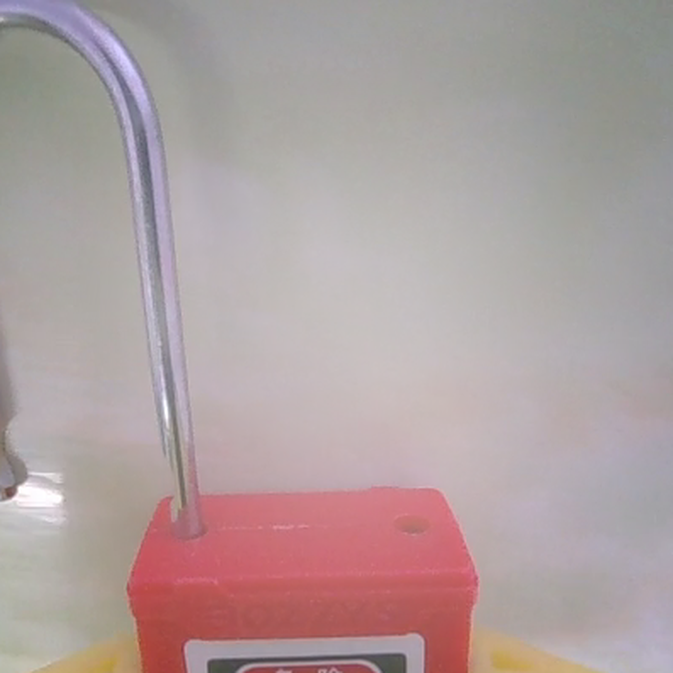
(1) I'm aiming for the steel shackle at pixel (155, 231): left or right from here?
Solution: Left.
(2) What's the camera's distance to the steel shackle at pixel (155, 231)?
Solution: Approx. 7.6 cm.
